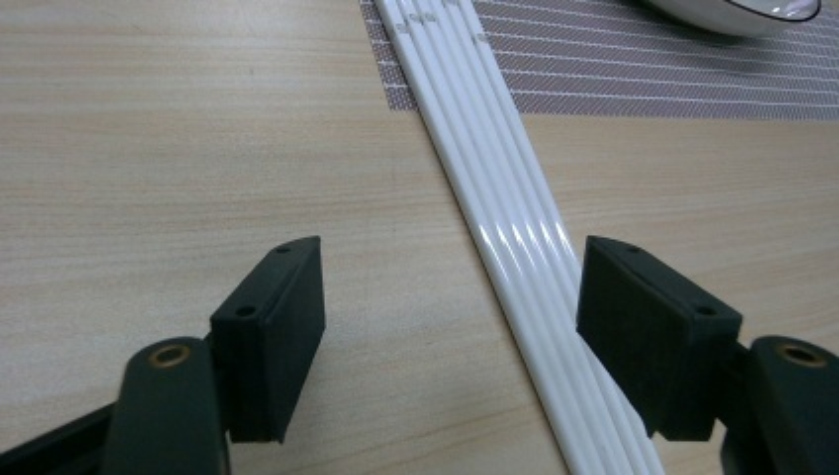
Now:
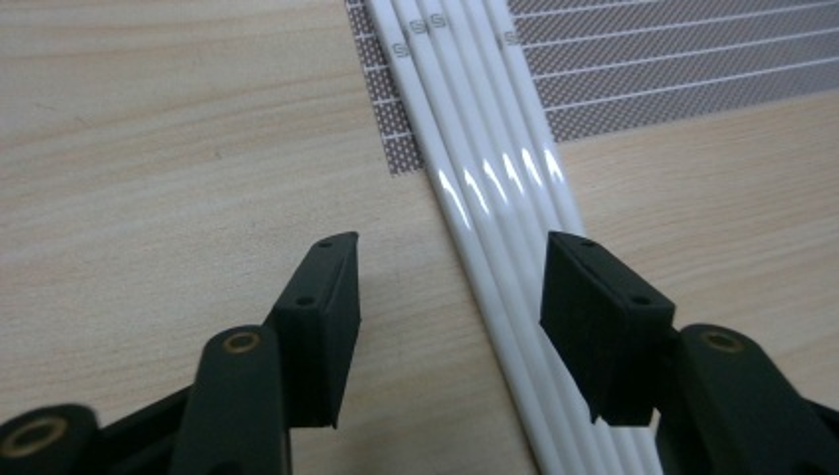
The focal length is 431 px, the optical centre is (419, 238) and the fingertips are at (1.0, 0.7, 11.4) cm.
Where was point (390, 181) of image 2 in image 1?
[389, 113]
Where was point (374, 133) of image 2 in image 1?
[378, 81]
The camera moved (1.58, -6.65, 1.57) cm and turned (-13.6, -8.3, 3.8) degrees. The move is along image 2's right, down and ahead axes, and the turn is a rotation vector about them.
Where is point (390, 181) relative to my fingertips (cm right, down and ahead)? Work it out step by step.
Same point in image 1: (389, 113)
Lens distortion: small
Corrected for the turn = (389, 113) rotated by (13.6, 8.3, -3.8) degrees = (439, -8)
Shift in y = -8 - 181 = -189 px
Pixels from centre = -8 - 238 = -246 px
Depth = (focal length * move down - pixels from centre * move ahead) / shift = (431 * (-6.65) - (-246) * 1.57) / (-189) = (-2866.15 - (-386.22)) / (-189) = -2479.93 / (-189) = 13.1 cm
Right of the camera = (x - centre x) * depth / focal length = (390 - 419) * 13.1 / 431 = -0.9 cm
Down from the camera = (y - centre y) * depth / focal length = (181 - 238) * 13.1 / 431 = -1.7 cm
From the fingertips = (right, down, depth) - fingertips = (-0.9, -1.7, 13.1) - (1.0, 0.7, 11.4) = (-1.9, -2.4, 1.7) cm
Between the fingers? no
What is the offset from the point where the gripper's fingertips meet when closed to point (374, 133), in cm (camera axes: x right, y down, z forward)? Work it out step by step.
Same point in image 1: (378, 81)
Lens distortion: small
Corrected for the turn = (378, 81) rotated by (13.6, 8.3, -3.8) degrees = (424, -46)
Shift in y = -46 - 133 = -179 px
Pixels from centre = -46 - 238 = -284 px
Depth = (focal length * move down - pixels from centre * move ahead) / shift = (431 * (-6.65) - (-284) * 1.57) / (-179) = (-2866.15 - (-445.88)) / (-179) = -2420.27 / (-179) = 13.5 cm
Right of the camera = (x - centre x) * depth / focal length = (374 - 419) * 13.5 / 431 = -1.4 cm
Down from the camera = (y - centre y) * depth / focal length = (133 - 238) * 13.5 / 431 = -3.3 cm
From the fingertips = (right, down, depth) - fingertips = (-1.4, -3.3, 13.5) - (1.0, 0.7, 11.4) = (-2.4, -4.0, 2.1) cm
Between the fingers? no
